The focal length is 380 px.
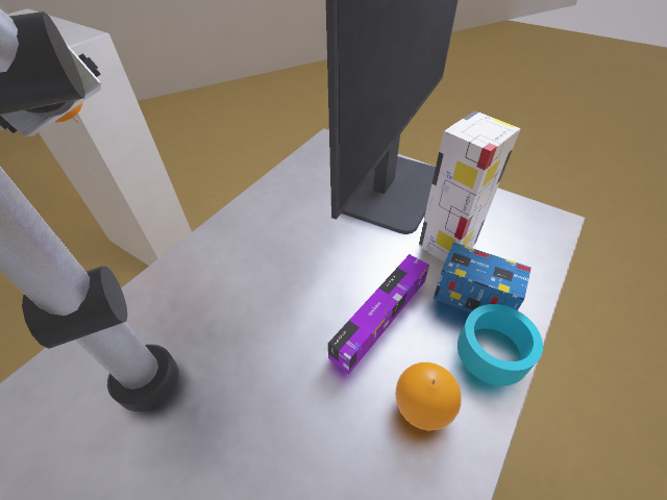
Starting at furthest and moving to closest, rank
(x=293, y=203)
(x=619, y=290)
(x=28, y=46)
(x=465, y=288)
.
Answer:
(x=619, y=290) → (x=293, y=203) → (x=465, y=288) → (x=28, y=46)

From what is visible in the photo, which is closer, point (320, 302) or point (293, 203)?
point (320, 302)

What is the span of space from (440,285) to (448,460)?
0.768ft

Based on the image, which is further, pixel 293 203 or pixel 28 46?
pixel 293 203

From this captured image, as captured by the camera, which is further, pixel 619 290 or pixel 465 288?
pixel 619 290

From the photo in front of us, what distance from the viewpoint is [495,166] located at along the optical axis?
0.52 m

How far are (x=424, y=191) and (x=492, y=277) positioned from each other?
11.12 inches

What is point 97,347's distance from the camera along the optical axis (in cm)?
40.0

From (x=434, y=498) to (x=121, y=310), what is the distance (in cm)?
39.8

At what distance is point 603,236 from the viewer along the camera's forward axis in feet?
6.39

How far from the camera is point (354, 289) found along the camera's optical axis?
0.62 m

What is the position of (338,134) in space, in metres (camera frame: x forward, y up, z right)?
(0.444, 0.135, 0.005)

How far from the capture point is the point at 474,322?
0.52 meters

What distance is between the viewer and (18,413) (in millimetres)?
497

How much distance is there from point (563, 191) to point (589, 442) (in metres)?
1.42

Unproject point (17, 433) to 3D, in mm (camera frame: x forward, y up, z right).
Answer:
(479, -232, -400)

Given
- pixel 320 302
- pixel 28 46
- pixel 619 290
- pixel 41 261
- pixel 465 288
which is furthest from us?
pixel 619 290

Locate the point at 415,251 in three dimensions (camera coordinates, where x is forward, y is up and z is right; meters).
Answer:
(0.674, -0.003, 0.145)

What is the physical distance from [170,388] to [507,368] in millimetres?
436

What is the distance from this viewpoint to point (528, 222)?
71.9 centimetres

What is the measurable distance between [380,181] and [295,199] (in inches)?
6.93

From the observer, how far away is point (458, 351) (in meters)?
0.54

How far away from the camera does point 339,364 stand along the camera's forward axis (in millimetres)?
525
